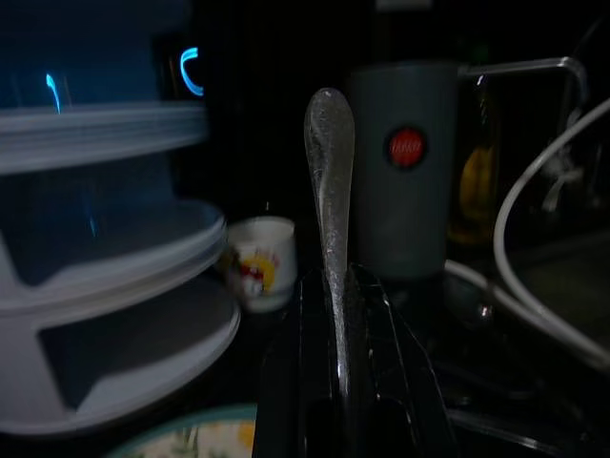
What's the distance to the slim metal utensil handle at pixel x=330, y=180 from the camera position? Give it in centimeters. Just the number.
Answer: 10.3
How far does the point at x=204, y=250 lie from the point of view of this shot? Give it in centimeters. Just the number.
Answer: 29.3
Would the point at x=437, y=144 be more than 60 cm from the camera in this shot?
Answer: no
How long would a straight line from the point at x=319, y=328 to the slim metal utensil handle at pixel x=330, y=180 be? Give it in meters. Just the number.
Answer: 0.041
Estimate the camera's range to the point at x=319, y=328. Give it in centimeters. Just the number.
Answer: 7.7
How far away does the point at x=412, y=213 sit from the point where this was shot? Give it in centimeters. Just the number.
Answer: 41.7
